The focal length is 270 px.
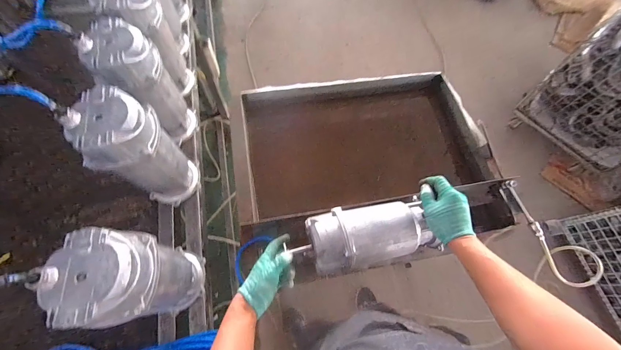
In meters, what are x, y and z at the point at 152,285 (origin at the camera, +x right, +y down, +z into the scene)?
(-0.246, 0.172, 0.413)

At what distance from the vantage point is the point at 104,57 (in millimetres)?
500

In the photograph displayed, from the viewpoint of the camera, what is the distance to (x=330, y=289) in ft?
4.68

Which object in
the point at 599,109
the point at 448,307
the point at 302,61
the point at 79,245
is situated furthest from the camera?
the point at 302,61

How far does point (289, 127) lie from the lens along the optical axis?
923 millimetres

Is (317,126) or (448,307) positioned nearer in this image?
(317,126)

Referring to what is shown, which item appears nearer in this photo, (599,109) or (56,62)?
(56,62)

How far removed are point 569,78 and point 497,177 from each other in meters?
1.31

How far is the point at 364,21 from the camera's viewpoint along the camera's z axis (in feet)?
7.65

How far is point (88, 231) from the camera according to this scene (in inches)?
14.61

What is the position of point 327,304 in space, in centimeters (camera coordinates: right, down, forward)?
(9.0, 68.2, 140.9)

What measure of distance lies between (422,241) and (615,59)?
1.64 meters

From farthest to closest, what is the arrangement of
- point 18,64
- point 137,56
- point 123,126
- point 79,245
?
point 18,64 > point 137,56 > point 123,126 > point 79,245

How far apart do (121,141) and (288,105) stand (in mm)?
545

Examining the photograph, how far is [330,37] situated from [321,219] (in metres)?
2.06

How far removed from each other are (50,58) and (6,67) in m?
0.12

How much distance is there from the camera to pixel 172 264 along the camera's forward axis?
0.48 metres

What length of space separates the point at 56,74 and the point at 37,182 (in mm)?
397

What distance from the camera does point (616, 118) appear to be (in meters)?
1.46

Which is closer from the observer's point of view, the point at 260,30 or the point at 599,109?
the point at 599,109

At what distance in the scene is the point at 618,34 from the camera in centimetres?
128.3

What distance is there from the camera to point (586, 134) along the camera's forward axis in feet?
5.26

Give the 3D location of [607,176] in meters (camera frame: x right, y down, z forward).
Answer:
(1.884, 0.010, 1.690)
